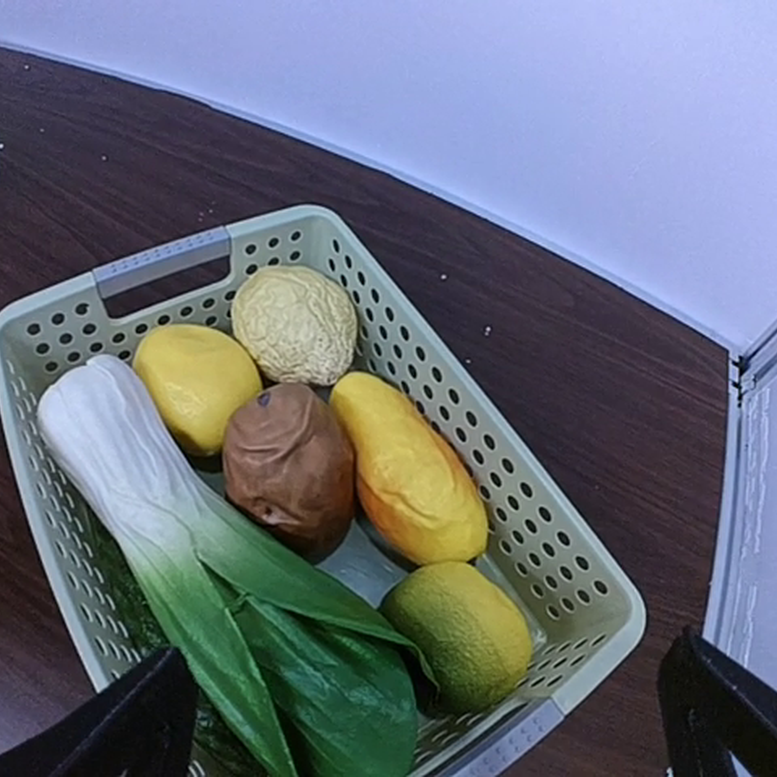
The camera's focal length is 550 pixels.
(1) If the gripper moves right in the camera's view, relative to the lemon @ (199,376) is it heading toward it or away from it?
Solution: away from it
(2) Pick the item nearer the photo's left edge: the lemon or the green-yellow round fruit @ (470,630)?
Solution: the lemon
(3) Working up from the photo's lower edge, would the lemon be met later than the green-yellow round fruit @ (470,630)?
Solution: yes
